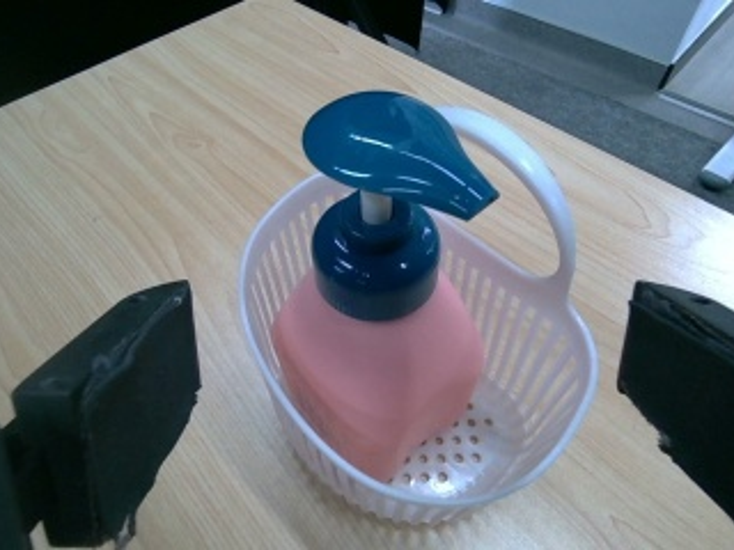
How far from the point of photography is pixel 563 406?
173 millimetres

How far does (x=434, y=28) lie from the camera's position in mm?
1665

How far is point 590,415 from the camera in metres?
0.24

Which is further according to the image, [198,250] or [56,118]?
[56,118]

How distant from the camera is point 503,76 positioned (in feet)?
4.87

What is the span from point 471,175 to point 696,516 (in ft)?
0.69

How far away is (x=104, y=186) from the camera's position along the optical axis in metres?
0.35

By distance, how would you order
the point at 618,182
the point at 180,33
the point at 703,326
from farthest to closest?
the point at 180,33, the point at 618,182, the point at 703,326

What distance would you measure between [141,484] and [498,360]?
0.561ft

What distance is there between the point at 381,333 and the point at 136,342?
8.9 centimetres

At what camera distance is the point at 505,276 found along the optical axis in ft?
0.61

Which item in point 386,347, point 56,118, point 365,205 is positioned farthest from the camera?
point 56,118

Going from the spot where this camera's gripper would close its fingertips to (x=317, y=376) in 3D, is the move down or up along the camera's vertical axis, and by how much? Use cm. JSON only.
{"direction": "down", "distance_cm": 2.7}

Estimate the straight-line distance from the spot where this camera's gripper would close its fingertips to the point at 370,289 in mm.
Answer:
27

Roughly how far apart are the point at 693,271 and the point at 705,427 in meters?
0.27

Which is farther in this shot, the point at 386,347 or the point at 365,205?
the point at 386,347

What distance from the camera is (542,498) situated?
0.22 metres

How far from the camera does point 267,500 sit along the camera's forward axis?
22.4 cm

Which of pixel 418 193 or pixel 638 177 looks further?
pixel 638 177

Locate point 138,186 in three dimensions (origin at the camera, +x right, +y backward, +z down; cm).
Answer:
(-16.1, -35.0, -6.2)

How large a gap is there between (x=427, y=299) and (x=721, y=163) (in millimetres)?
1340

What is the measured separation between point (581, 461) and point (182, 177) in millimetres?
306

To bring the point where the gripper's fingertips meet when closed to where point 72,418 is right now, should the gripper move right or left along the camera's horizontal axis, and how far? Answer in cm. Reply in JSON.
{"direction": "left", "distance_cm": 4.2}

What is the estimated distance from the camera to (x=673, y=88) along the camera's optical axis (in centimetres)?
141.0

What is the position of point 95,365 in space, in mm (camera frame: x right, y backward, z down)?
(-34, -63, 11)

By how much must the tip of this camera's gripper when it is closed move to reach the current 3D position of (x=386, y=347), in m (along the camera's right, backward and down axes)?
(-0.002, -0.041, 0.016)

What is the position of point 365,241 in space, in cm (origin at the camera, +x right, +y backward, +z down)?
(0.0, -13.4, -0.9)
